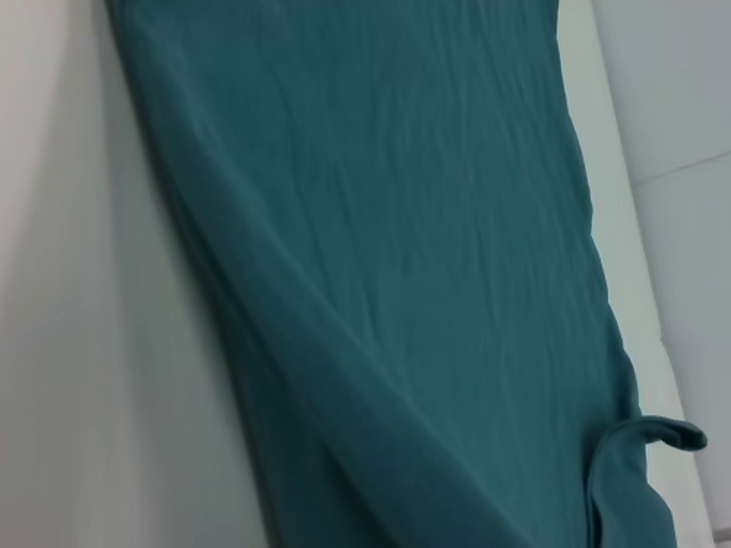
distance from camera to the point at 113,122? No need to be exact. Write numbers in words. Two hundred twenty-three millimetres
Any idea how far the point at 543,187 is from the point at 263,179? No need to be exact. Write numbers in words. Three hundred fifty-six millimetres
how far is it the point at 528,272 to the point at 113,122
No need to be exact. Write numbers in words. Three hundred twenty-three millimetres
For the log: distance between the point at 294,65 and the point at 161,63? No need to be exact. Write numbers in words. Eighty-one millimetres
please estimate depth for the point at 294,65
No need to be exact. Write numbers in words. Three hundred eleven millimetres
